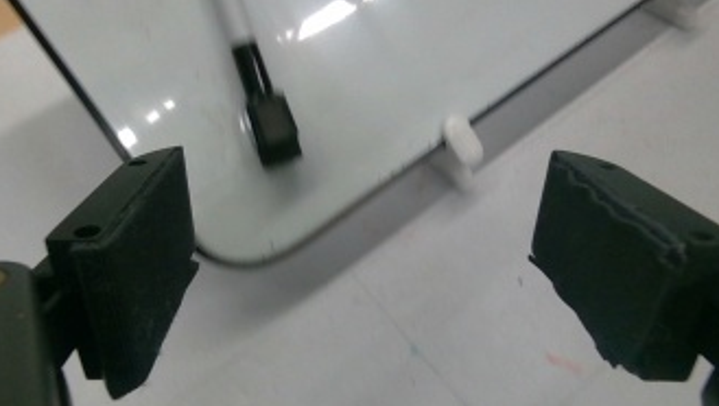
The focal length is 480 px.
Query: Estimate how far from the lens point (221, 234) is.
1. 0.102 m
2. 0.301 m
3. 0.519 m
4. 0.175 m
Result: 4.
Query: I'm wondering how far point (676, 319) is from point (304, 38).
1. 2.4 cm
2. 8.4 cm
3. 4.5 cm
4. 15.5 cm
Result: 4.
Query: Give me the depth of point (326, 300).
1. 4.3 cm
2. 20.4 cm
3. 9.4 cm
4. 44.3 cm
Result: 2.
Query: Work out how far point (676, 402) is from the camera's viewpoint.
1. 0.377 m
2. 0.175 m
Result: 2.
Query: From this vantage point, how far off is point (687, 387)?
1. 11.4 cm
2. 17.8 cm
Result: 2.
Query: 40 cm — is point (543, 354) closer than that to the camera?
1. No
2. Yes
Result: 2.
